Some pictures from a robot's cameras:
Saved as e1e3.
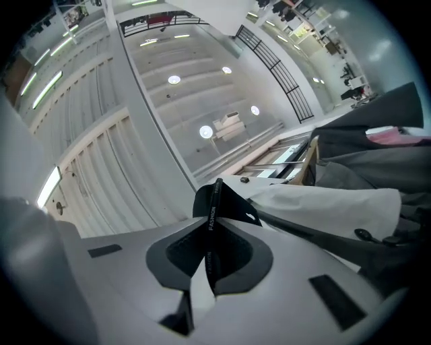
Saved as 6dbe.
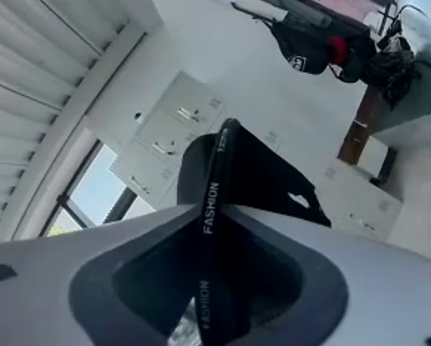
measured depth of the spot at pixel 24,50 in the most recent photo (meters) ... 1.3
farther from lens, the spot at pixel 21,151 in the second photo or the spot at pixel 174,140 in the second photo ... spot at pixel 21,151 in the second photo
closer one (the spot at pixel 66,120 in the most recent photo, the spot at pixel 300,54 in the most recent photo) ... spot at pixel 300,54 in the most recent photo
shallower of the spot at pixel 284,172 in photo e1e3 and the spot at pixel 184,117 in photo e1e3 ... spot at pixel 284,172 in photo e1e3
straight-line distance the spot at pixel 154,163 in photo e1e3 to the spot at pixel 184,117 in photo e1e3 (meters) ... 4.7
